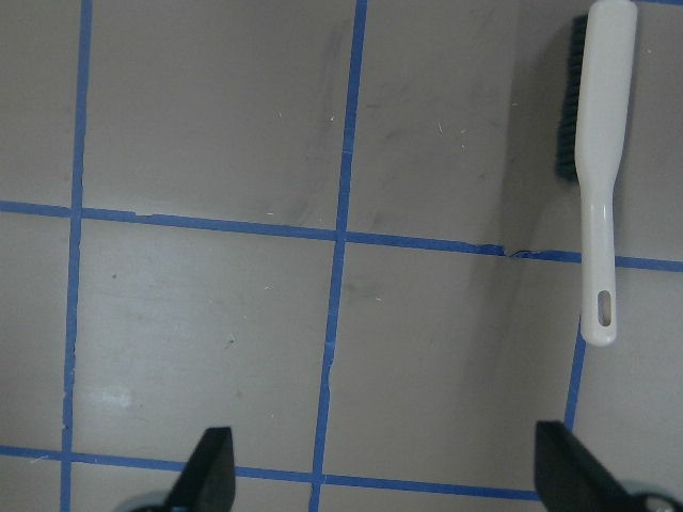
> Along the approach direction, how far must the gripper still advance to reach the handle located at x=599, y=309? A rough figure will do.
22 cm
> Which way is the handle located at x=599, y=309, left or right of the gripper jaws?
right
